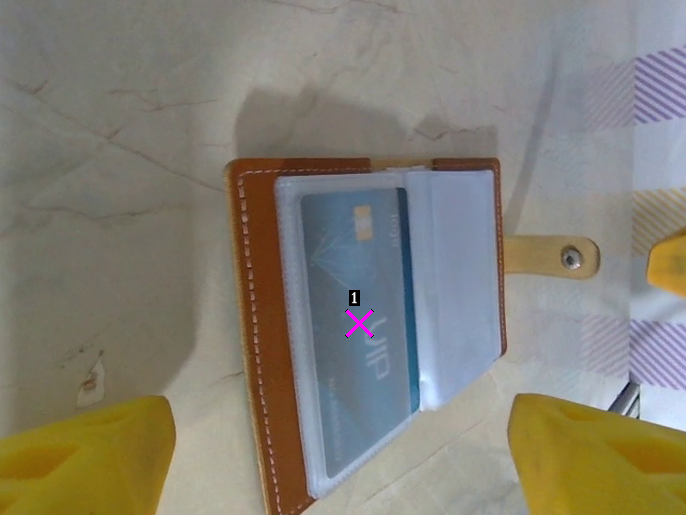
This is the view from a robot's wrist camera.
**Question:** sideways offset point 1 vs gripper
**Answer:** 0.7 cm to the right.

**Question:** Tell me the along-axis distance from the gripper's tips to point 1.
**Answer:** Around 4.4 cm.

